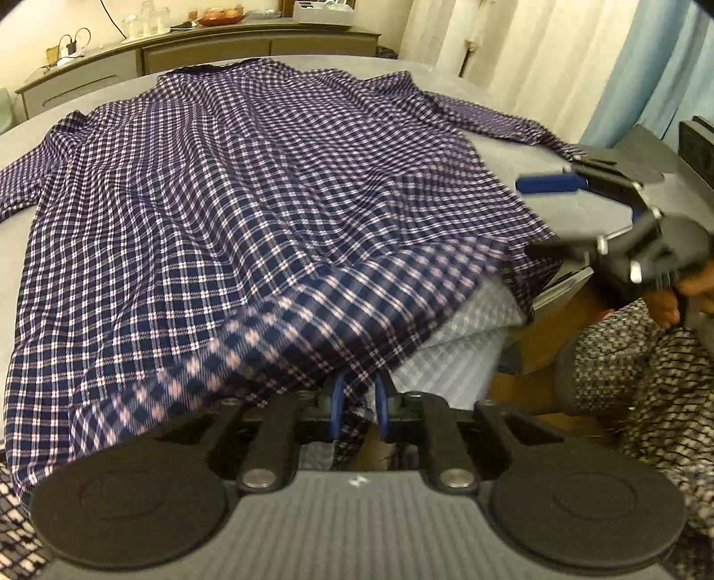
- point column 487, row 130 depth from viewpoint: 0.467 m
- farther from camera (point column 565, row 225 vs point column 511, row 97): Point column 511, row 97
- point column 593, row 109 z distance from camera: 1.071 m
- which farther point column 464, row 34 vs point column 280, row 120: Point column 464, row 34
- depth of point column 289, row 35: 1.127 m
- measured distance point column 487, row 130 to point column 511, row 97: 1.418 m
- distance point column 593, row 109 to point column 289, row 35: 1.447 m
